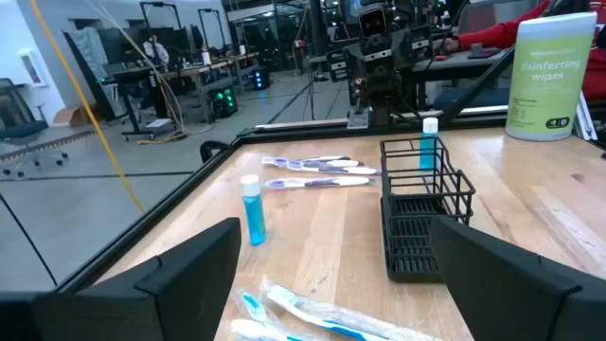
the point at (577, 63)/the point at (547, 270) farther from lens ... the point at (577, 63)
the point at (373, 278) camera distance ... 32.7 centimetres
lens-to-point at (7, 156) distance ... 399.8 centimetres
distance camera to the point at (291, 153) ... 70.0 centimetres
d(the point at (547, 270), the point at (577, 63)) ... 64.1 centimetres
the point at (32, 72) observed depth ... 506.5 centimetres
